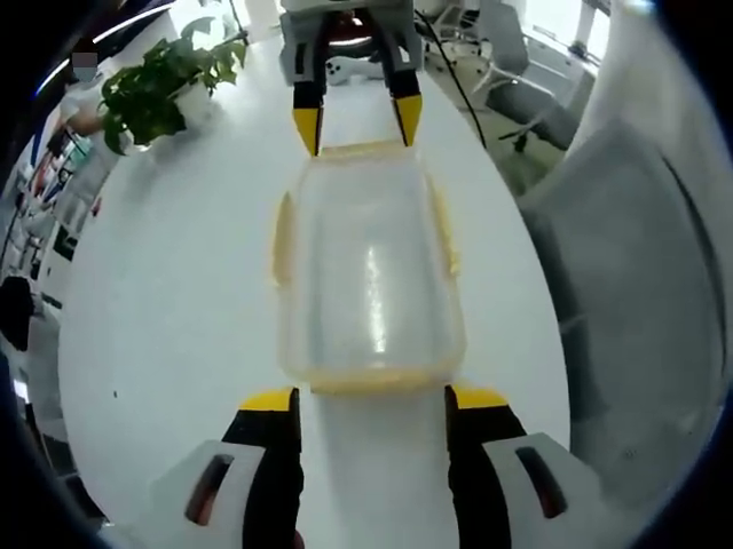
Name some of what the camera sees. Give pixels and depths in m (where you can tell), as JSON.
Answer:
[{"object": "white table", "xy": [172, 297], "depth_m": 0.222}, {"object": "leafy green plant", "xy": [160, 80]}, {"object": "grey chair", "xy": [624, 286]}]

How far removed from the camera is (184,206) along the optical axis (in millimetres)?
279

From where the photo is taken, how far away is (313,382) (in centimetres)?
18.5

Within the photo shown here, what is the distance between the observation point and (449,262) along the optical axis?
21.7cm

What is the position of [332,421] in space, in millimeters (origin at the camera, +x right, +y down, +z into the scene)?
(-33, 121, 172)

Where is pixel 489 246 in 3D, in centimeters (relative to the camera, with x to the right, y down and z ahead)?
(11.6, -2.8, 22.1)

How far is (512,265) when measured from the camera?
0.212 m

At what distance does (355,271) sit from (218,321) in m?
0.152

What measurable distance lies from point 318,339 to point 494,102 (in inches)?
47.64

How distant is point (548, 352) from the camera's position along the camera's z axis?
17.7cm

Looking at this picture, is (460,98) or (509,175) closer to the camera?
(509,175)

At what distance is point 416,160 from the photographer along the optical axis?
0.270 metres

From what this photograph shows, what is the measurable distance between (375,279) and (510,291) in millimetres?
129

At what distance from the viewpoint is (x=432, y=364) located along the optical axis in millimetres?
185

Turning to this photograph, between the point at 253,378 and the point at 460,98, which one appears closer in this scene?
the point at 253,378

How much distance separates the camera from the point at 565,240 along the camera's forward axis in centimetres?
20.4

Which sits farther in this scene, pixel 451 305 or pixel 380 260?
pixel 380 260

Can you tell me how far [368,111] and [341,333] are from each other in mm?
332
